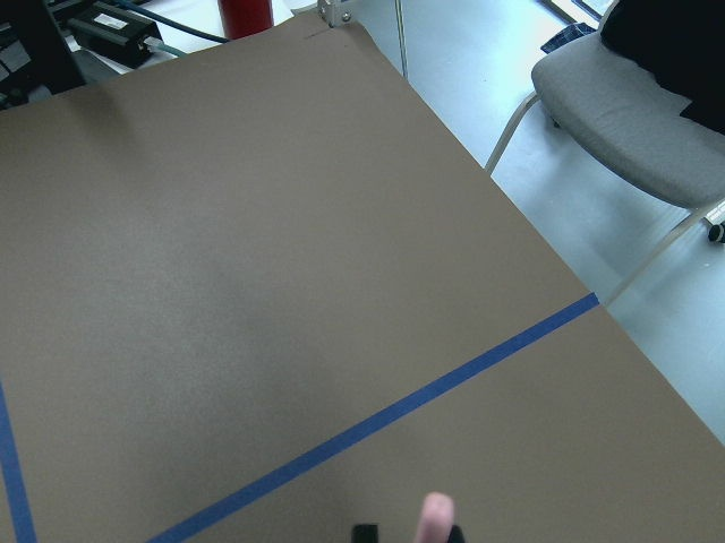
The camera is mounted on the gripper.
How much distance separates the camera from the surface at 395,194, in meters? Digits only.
0.430
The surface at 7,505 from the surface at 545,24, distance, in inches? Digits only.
85.7
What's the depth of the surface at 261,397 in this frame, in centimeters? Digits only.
34.1
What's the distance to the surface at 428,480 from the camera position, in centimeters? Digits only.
31.7
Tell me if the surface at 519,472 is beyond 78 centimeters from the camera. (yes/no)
no
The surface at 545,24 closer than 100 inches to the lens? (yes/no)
yes
